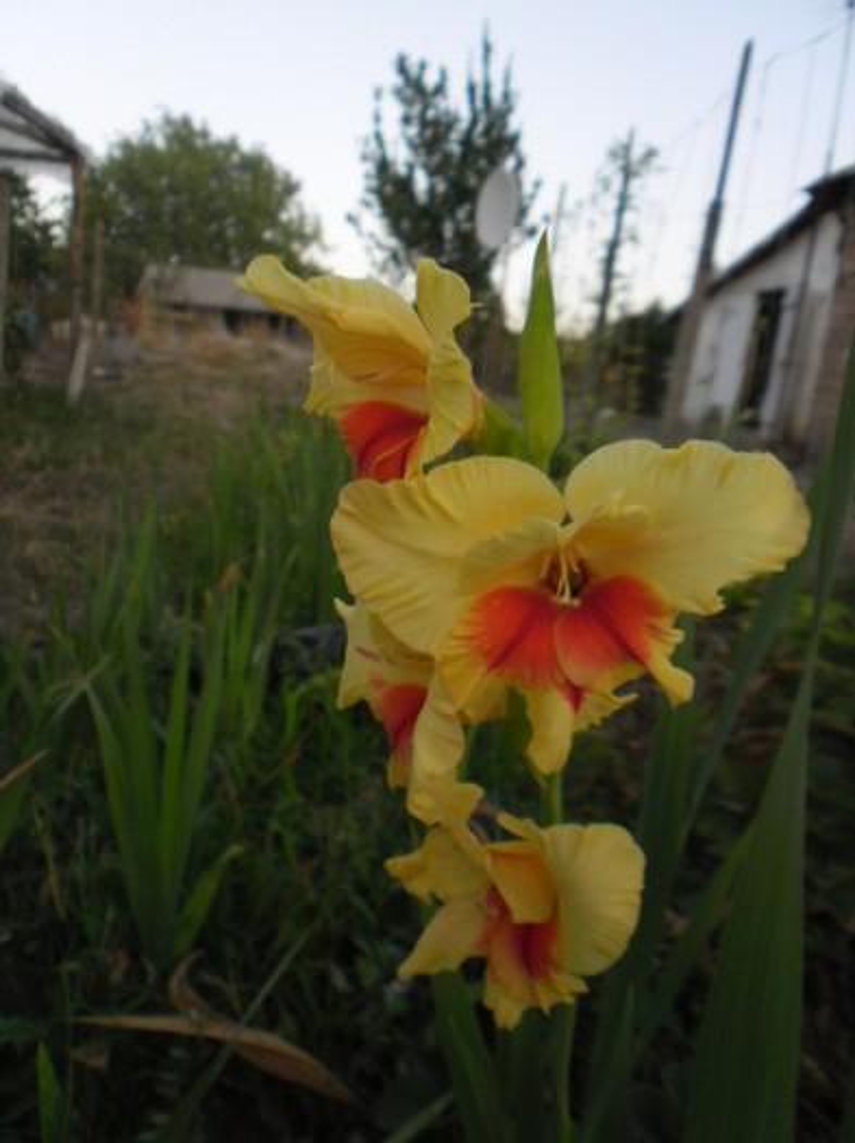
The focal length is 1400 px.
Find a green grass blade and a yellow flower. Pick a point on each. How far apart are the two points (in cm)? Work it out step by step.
Green grass blade: at (758, 969), depth ≈ 32.1 cm
Yellow flower: at (564, 571), depth ≈ 31.6 cm
Difference in the image plane ≈ 10.2 cm
Depth difference = 32.1 - 31.6 = 0.5 cm
Straight-line distance = √(difference in the image plane² + depth difference²) = √(10.2² + 0.5²) = 10.2 cm
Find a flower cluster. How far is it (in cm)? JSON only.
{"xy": [510, 617], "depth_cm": 31.4}
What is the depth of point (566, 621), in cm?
31.6
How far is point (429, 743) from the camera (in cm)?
31.2
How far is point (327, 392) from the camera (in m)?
0.33
